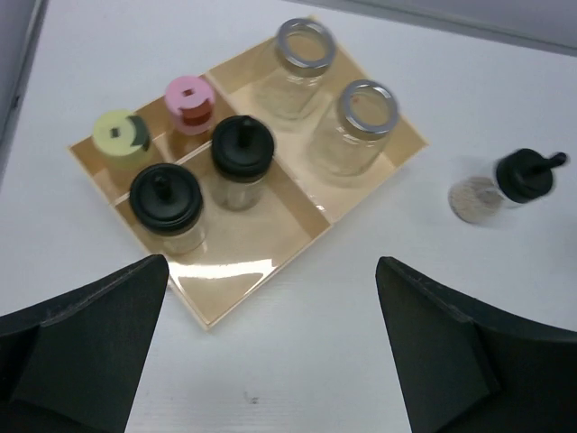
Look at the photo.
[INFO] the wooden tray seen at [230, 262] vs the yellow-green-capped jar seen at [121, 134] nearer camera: The yellow-green-capped jar.
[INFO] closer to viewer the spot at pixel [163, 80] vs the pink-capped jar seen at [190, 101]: The pink-capped jar seen at [190, 101].
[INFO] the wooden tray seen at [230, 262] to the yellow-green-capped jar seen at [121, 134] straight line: 6.9 in.
